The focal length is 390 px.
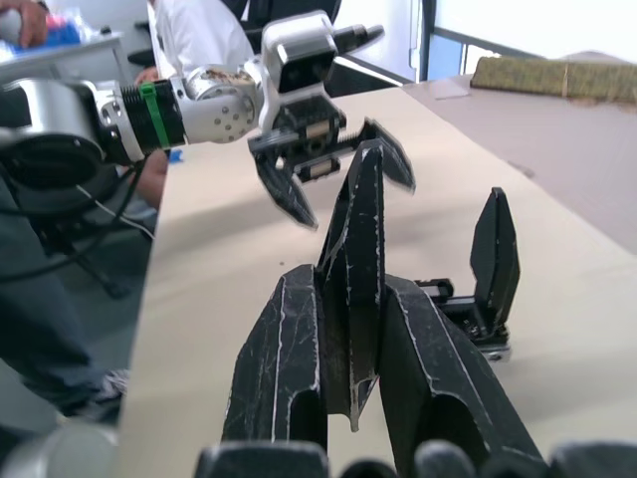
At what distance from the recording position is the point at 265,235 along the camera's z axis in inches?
14.87

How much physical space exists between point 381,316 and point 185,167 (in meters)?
0.49

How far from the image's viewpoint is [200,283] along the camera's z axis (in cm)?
33.3

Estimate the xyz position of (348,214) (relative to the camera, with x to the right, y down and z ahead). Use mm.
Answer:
(5, -4, 77)

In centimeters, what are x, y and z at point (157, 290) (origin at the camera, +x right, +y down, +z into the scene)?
(-13.8, 4.5, 33.0)

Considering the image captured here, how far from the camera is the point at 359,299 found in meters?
0.08

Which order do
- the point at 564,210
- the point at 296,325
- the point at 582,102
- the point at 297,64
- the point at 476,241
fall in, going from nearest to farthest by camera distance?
1. the point at 296,325
2. the point at 476,241
3. the point at 297,64
4. the point at 564,210
5. the point at 582,102

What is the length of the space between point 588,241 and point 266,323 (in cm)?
34.5

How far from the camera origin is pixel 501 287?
0.571 feet

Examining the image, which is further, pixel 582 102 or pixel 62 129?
pixel 582 102

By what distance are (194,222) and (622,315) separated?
0.37 metres

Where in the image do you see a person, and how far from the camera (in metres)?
[198,31], 1.262 metres

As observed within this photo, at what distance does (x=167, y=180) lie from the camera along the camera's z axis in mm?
491

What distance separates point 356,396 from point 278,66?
0.799ft

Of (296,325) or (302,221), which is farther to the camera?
(302,221)

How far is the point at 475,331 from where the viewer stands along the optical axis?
0.616 feet

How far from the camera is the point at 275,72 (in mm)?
279

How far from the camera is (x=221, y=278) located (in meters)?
0.34
